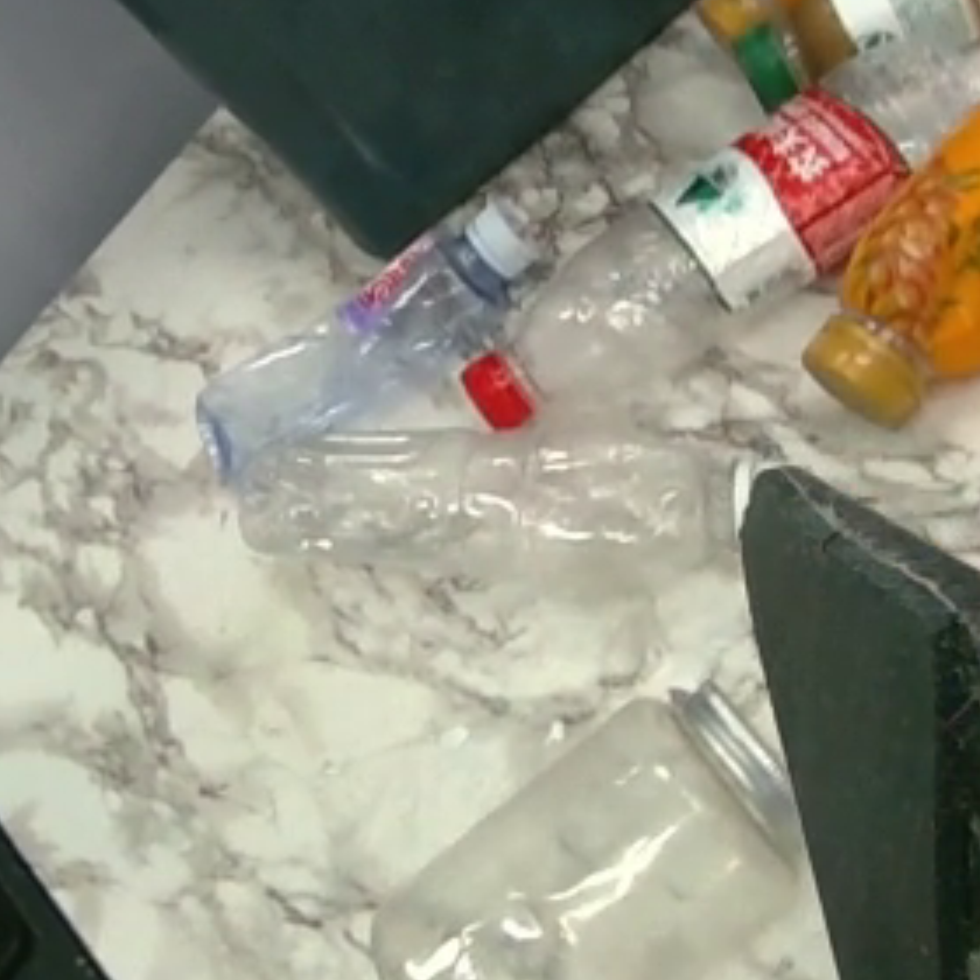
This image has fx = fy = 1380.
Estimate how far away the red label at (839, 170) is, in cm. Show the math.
Actual size ≈ 4.6 cm
Opposite edges: (781, 207), (887, 140)
Size in pixels = √((887 - 781)² + (207 - 140)²) = 125 px
Depth = focal length × actual size / size in pixels = 1380 × 4.6 / 125 = 50.8 cm
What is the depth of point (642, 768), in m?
0.43
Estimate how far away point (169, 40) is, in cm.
57.3
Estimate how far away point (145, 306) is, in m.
0.79
